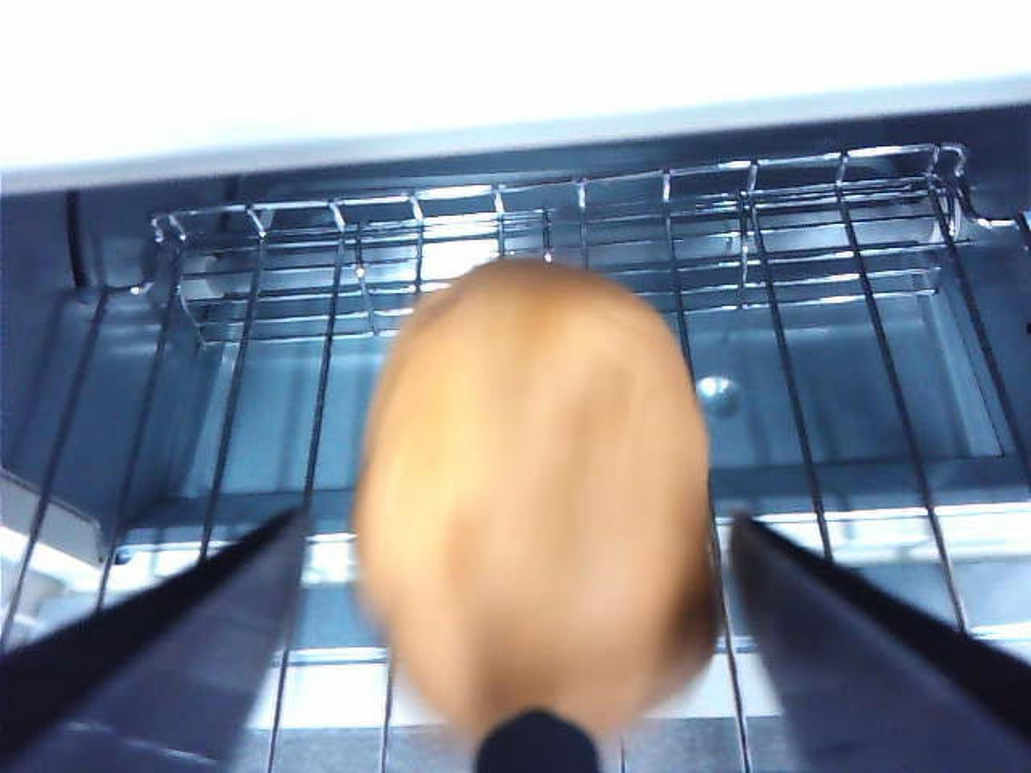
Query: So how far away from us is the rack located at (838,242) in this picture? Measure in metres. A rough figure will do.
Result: 0.25 m.
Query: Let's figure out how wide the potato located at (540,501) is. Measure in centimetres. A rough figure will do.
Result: 4 cm.
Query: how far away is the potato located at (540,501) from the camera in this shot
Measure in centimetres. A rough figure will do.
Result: 8 cm.
